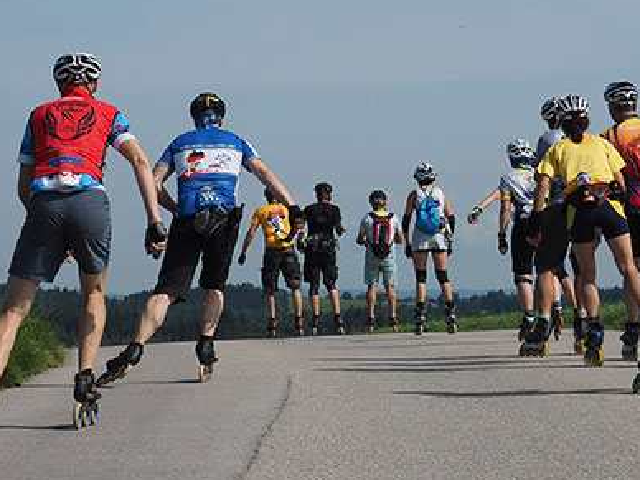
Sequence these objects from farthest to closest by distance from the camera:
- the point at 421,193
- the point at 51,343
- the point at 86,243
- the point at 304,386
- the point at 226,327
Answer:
the point at 226,327
the point at 421,193
the point at 51,343
the point at 304,386
the point at 86,243

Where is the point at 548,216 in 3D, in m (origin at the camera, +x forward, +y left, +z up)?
(14.15, -2.07, 0.21)

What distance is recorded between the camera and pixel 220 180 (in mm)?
12474

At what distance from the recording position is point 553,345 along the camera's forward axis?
55.7 ft

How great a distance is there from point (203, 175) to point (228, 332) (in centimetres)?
5271

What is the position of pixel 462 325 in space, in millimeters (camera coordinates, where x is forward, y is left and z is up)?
(24497, -2229, -1342)

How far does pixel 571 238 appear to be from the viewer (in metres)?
13.2

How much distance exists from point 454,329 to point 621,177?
31.0 feet

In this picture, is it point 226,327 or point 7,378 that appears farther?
point 226,327

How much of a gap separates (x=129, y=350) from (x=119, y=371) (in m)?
0.29

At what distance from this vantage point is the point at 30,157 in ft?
33.0

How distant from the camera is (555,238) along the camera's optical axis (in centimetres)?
1423

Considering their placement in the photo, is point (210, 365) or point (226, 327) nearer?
point (210, 365)

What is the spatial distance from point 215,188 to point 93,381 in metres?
2.92

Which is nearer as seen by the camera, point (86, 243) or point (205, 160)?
point (86, 243)

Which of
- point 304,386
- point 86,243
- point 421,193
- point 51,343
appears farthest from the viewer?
point 421,193

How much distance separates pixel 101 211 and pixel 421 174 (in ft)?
38.8

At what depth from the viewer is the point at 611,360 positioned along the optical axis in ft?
45.8

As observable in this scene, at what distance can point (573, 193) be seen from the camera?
42.5 ft

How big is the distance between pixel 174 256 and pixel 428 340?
742cm

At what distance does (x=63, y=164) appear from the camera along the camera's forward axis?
9.86m

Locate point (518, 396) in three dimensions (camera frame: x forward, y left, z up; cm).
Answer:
(1086, -138, -109)

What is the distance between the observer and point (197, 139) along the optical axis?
12550 mm
